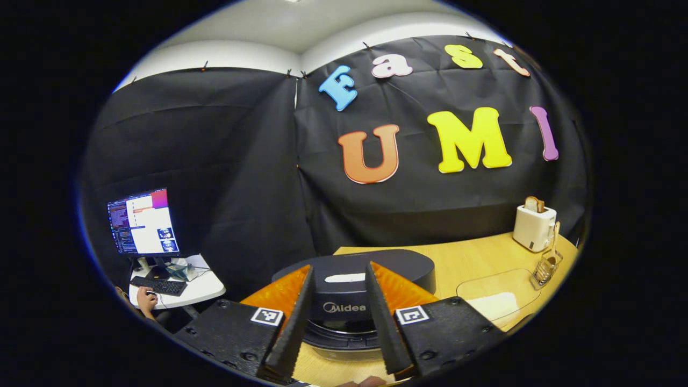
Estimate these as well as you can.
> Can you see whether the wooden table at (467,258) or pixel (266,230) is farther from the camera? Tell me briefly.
For the wooden table at (467,258) versus pixel (266,230), the deeper object is pixel (266,230).
